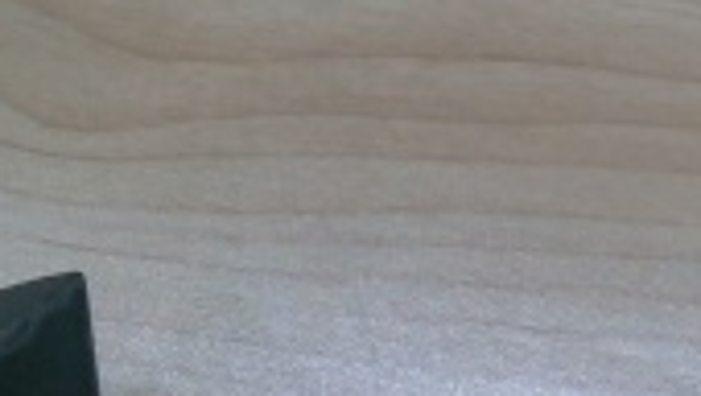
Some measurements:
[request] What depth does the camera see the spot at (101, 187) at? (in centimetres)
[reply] Somewhere near 12.1 centimetres.
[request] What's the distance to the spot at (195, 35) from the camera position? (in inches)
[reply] About 5.3 inches from the camera.
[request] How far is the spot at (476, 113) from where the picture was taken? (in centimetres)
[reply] Its depth is about 12.4 centimetres.
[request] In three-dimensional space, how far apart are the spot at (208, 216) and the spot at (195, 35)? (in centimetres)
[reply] Straight line: 3.1 centimetres.
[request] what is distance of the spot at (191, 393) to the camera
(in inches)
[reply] 4.1 inches.
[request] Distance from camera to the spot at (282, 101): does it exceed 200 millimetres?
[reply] no
